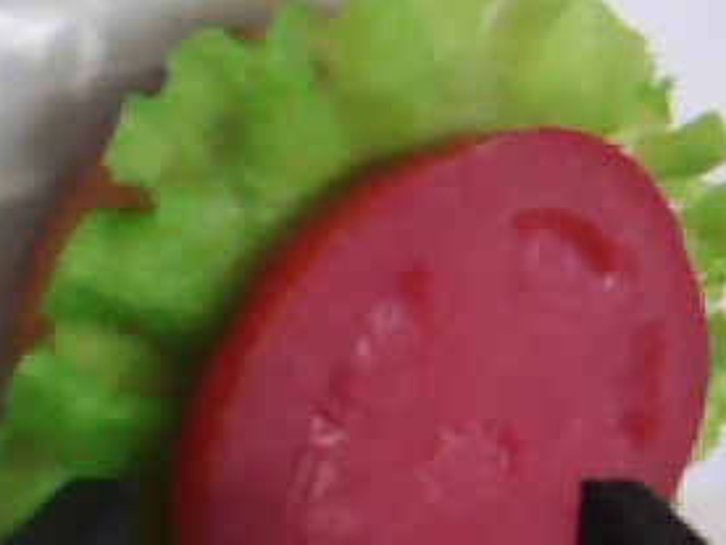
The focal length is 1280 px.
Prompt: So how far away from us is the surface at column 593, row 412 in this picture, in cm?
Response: 16.9cm

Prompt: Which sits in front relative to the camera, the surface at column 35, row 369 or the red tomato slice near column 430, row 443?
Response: the surface at column 35, row 369

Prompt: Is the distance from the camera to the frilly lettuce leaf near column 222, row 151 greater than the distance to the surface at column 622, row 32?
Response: nope

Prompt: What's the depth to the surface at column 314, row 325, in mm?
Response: 135mm

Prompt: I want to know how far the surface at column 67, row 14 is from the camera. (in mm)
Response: 139mm

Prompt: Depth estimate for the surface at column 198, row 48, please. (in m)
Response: 0.128m

